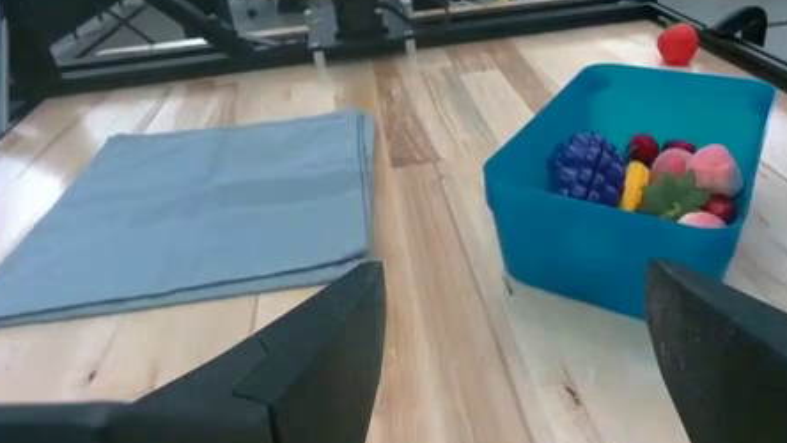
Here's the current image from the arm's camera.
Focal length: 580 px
Turning the photo upside down by spinning it 180 degrees, on which side would the grey cloth at (217,213) appear, left or right? right
Would pulling the pink ball at (713,163) to the left bring it closer to the centre of the photo? yes
